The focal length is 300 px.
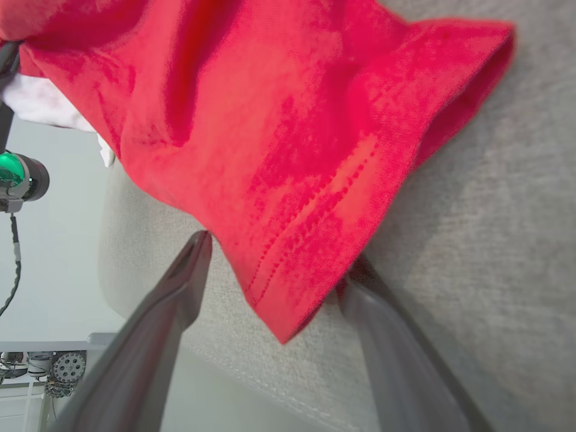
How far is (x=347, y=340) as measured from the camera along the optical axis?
0.350ft

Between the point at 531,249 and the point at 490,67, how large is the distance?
41 millimetres

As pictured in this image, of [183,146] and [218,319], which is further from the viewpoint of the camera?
[218,319]

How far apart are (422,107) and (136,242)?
29.2cm

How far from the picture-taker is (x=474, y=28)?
72 millimetres

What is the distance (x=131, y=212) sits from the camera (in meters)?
0.31

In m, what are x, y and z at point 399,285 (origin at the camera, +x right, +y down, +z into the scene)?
(0.033, 0.021, 0.091)

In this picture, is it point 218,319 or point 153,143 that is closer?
point 153,143

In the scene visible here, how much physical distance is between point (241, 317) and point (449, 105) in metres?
0.13

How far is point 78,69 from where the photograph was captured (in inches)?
6.54

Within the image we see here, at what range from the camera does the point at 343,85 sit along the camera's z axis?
88mm

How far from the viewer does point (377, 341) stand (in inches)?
2.76

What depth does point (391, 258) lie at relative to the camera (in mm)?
92

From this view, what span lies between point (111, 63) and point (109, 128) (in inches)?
1.85

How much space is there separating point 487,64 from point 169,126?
0.12 metres

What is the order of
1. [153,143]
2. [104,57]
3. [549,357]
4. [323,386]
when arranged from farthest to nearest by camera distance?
[104,57] > [153,143] > [323,386] > [549,357]

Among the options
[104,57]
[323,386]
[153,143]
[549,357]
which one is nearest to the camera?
[549,357]

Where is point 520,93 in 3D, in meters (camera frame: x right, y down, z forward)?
(0.052, -0.027, 0.069)

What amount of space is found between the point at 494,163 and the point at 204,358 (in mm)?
201

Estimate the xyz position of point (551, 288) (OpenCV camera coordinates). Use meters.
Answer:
(0.055, 0.015, 0.066)

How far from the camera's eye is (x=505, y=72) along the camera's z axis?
6.8 cm

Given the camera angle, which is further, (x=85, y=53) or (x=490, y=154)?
(x=85, y=53)

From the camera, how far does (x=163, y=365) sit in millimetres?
66
